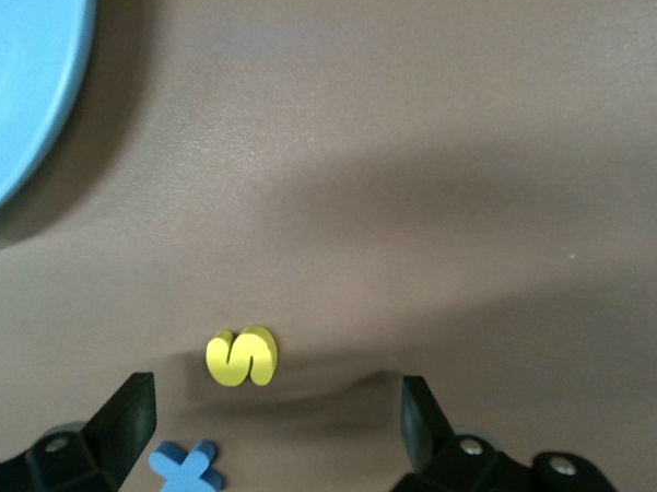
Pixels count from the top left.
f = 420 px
- What lateral offset separates the yellow letter located at 253,354 from the gripper's fingertips, in millimeters? Return JSON. Positive means right.
- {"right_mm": -9}
- What's the distance from my viewpoint to the yellow letter located at 253,354, in millimeters? Return JSON.
- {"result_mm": 149}
